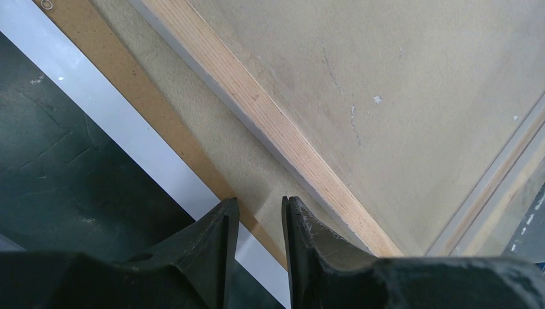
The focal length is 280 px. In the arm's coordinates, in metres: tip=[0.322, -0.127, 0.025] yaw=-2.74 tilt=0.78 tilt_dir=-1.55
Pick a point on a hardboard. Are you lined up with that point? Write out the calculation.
Hardboard: pixel (103, 25)
Spot straight below the gripper: (255, 197)
Gap right in the picture ≈ -0.071 m
Gap up in the picture ≈ 0.083 m
Picture right, in the arm's axes = (cos(yaw), sin(yaw)) = (cos(-2.74), sin(-2.74)) = (-0.920, -0.391)
Picture up, in the arm's axes = (-sin(yaw), cos(yaw)) = (0.391, -0.920)
Move = gap right * picture right + gap up * picture up = -0.071 * (-0.920, -0.391) + 0.083 * (0.391, -0.920) = (0.098, -0.049) m
New position = tip + move = (0.322, -0.127) + (0.098, -0.049) = (0.420, -0.176) m
Length of the move = sqrt(0.098^2 + (-0.049)^2) = 0.110 m
Lined up (within 0.02 m)? 0.110 >= 0.02, so no
